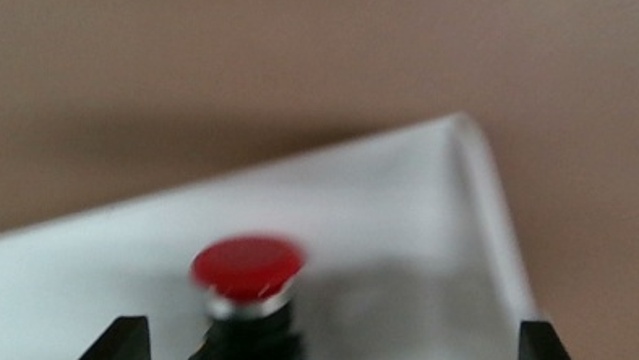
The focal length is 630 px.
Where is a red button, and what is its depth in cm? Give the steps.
Pixel: (245, 268)
Edges: (192, 268), (300, 268)
Span in pixels = 300 - 192 = 108 px
Actual span ≈ 3.8 cm
Depth = focal length · actual span / span in pixels = 630 · 3.8 / 108 = 22.2 cm
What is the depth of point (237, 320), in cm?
21.6
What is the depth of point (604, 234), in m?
0.371
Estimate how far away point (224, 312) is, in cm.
21.6
